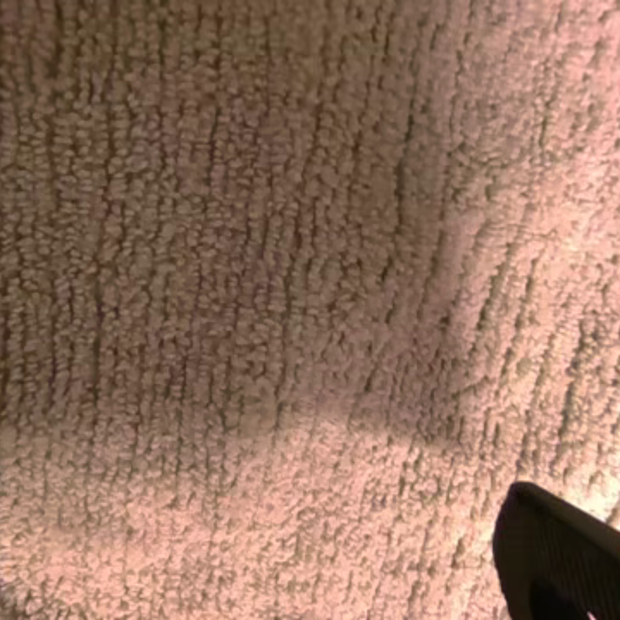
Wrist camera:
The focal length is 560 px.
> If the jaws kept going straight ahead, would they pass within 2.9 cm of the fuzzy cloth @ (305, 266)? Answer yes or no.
no
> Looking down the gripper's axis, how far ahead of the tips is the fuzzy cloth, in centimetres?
1.5 cm
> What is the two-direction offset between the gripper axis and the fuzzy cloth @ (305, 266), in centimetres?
right 1.3 cm / up 3.9 cm
